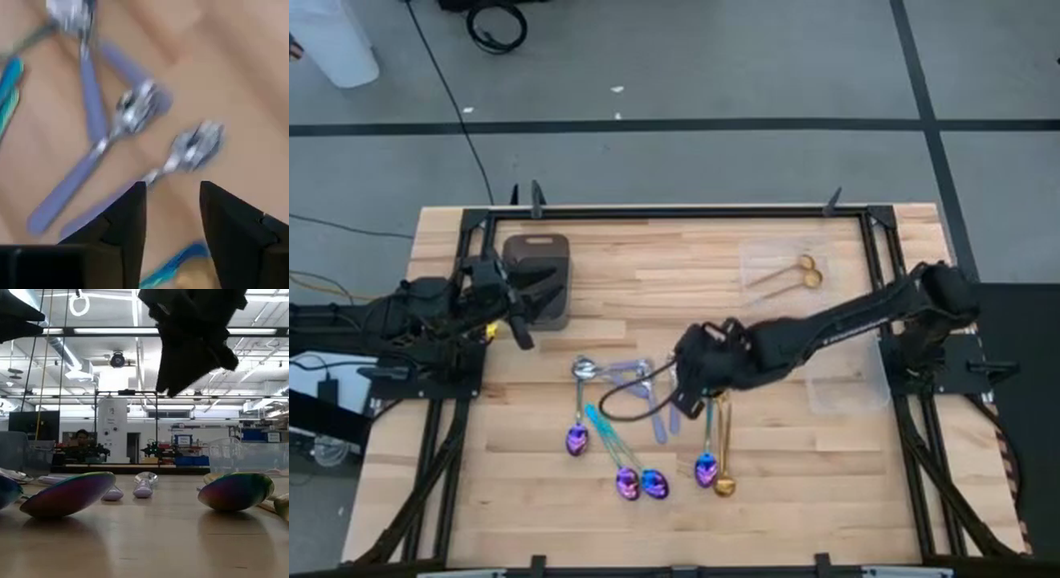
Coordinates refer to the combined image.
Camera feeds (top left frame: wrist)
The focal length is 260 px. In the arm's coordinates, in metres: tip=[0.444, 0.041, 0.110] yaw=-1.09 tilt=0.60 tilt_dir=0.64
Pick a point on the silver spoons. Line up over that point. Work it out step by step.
Silver spoons: pixel (131, 108)
Going straight down, the gripper lands at: (179, 199)
Offset right in the picture: about -0.041 m
Offset up in the picture: about 0.078 m
Picture right, in the arm's axes = (cos(yaw), sin(yaw)) = (cos(-1.09), sin(-1.09)) = (0.462, -0.887)
Picture up, in the arm's axes = (-sin(yaw), cos(yaw)) = (0.887, 0.462)
Move = offset right * picture right + offset up * picture up = -0.041 * (0.462, -0.887) + 0.078 * (0.887, 0.462) = (0.050, 0.072) m
New position = tip + move = (0.444, 0.041) + (0.050, 0.072) = (0.494, 0.113) m
Distance to move = sqrt(0.050^2 + 0.072^2) = 0.088 m
Lined up before moving (within 0.02 m)? 0.088 >= 0.02, so no
